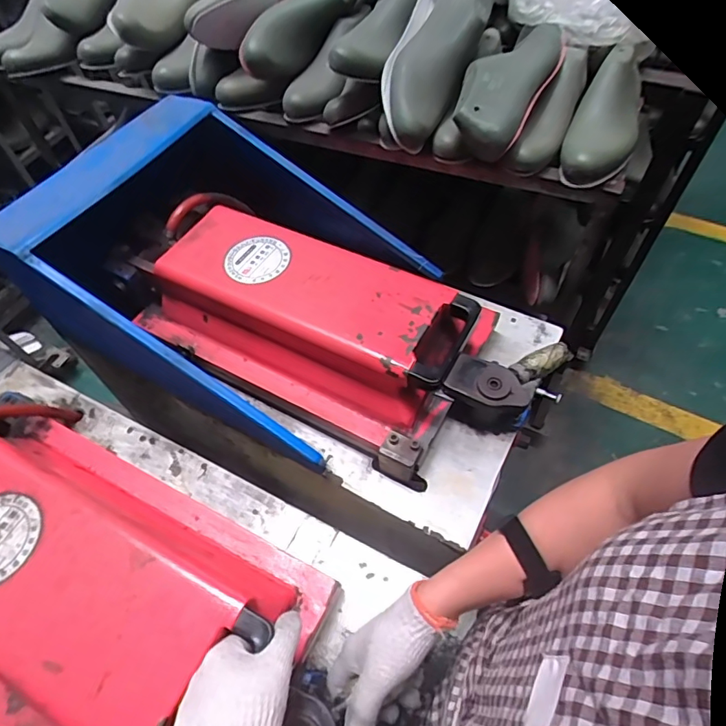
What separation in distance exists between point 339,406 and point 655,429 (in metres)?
1.464

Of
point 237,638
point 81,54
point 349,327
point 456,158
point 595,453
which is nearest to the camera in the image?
point 237,638

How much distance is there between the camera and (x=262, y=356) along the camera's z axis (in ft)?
2.377

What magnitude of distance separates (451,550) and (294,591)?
0.660 ft

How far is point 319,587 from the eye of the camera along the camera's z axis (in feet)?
1.833

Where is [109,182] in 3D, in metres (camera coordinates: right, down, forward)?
(-0.363, -0.259, 0.713)

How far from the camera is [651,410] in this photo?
1.675 meters

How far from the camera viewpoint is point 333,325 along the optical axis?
659mm

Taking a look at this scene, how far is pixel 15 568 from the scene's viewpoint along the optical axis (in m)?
0.500

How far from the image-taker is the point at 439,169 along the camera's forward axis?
765 millimetres

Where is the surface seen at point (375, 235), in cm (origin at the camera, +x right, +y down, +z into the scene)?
(2.2, -22.3, 86.7)

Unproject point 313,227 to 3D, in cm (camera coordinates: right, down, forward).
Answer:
(-9.6, -26.2, 96.1)

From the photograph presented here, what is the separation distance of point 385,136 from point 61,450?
634 mm

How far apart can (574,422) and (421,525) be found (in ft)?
3.909

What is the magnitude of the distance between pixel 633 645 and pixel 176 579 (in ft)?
1.319

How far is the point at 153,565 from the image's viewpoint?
1.632 ft

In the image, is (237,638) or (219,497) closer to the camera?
(237,638)

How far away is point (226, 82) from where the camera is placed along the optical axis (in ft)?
2.691

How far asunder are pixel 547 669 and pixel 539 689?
1.3cm

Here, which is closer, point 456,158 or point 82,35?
point 456,158

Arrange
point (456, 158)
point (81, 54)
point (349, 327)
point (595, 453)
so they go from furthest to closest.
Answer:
point (595, 453), point (81, 54), point (456, 158), point (349, 327)

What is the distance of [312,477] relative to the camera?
70.3 cm
